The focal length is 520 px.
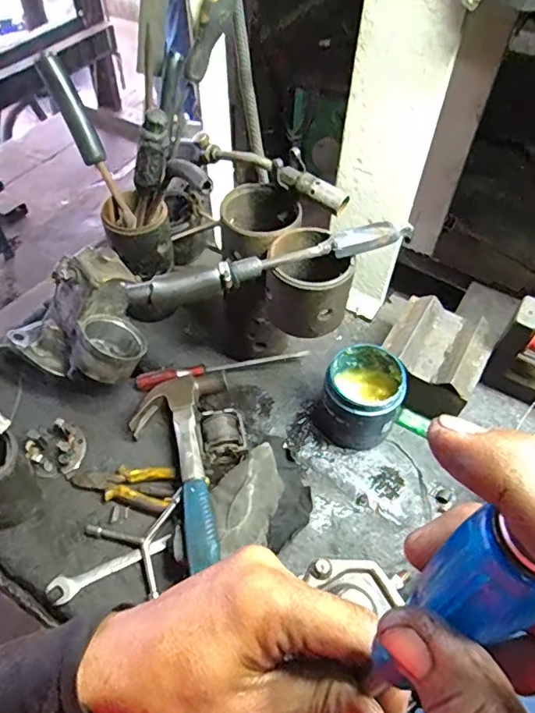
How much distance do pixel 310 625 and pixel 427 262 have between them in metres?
1.188

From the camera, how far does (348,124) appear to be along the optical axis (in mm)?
769

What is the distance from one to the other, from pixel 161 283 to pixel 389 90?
45.0cm

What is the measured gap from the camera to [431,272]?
1.300 m

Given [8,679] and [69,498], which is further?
[69,498]

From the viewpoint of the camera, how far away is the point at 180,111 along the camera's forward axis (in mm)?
599

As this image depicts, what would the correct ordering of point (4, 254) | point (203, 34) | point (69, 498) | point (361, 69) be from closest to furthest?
1. point (203, 34)
2. point (69, 498)
3. point (361, 69)
4. point (4, 254)

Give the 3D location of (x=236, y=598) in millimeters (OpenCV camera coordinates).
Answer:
(-13, 102, 221)

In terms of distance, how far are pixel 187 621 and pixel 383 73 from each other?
70.7 centimetres

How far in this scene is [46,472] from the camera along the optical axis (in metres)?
0.643

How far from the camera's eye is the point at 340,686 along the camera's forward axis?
0.226 m

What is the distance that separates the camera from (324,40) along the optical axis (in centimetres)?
220.8

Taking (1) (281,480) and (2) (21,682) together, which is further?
(1) (281,480)

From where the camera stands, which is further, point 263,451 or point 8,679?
point 263,451

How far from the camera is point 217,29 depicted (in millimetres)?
556

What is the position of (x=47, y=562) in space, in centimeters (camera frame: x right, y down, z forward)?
(-24.5, 22.9, 58.1)

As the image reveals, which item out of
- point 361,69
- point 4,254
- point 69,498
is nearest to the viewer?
point 69,498

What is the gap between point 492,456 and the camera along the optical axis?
0.119 meters

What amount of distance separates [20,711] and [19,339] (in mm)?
516

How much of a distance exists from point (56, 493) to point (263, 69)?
2.195 m

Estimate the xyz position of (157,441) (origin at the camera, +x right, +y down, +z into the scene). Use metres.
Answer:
(-0.144, 0.111, 0.681)

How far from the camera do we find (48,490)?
637mm

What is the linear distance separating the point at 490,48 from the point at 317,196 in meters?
0.565
